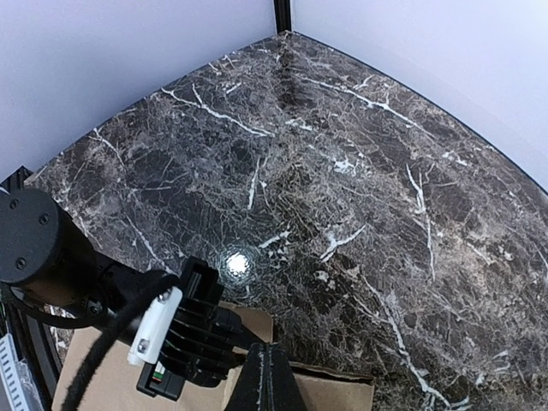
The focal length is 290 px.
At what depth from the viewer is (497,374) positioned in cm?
21.8

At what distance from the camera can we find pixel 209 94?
1.680ft

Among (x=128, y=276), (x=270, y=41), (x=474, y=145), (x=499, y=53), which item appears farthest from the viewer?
(x=270, y=41)

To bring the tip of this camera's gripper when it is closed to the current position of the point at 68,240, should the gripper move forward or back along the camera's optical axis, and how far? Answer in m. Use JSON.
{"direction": "forward", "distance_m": 0.037}

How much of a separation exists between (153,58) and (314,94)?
1.146 ft

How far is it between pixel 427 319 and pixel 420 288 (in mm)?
37

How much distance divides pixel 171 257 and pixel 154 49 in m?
0.449

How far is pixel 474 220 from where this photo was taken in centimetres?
32.4

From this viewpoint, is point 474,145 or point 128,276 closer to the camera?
point 128,276

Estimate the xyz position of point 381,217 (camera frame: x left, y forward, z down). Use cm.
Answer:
(-14.2, 34.3, 1.5)

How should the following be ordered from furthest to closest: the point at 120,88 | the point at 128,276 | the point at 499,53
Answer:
1. the point at 120,88
2. the point at 499,53
3. the point at 128,276

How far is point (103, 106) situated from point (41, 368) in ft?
1.652

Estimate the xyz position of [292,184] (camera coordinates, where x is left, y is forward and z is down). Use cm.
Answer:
(-3.4, 38.2, -2.8)

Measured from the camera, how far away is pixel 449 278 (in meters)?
0.289

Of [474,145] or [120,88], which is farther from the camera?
[120,88]

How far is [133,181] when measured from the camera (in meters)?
0.415

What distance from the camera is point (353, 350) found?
0.264 m

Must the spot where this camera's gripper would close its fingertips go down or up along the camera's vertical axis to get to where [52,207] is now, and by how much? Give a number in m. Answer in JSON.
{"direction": "up", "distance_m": 0.051}

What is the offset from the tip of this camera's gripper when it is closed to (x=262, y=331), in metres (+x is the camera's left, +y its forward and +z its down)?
(0.004, 0.190, 0.078)

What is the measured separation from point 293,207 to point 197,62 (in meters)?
0.461

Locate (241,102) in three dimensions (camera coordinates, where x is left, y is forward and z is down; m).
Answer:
(0.042, 0.488, -0.180)

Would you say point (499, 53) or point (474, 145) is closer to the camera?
point (499, 53)

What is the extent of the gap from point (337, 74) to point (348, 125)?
15.0 centimetres

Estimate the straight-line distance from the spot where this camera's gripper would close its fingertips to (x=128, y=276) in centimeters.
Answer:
13.5

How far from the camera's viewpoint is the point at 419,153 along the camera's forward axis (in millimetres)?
391

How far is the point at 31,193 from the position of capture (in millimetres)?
127

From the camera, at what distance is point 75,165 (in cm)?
45.4
